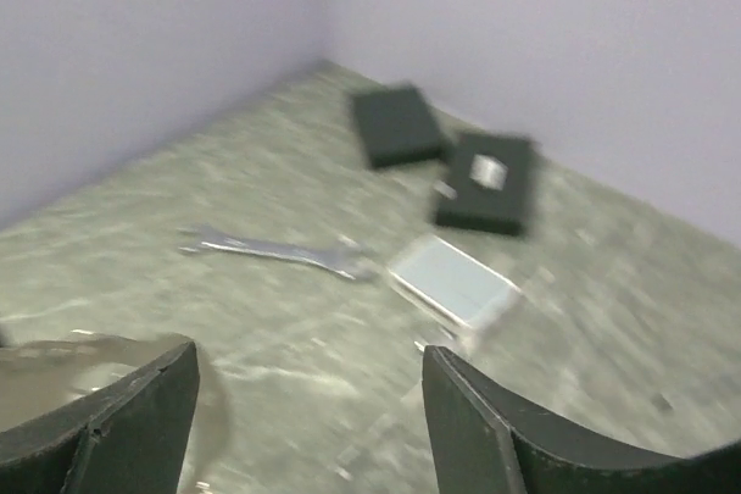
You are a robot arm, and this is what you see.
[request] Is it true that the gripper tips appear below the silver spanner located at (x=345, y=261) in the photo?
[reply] yes
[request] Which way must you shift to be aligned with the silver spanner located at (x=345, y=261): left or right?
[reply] right
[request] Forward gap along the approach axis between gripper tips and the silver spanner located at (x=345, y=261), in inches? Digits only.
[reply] 11.7
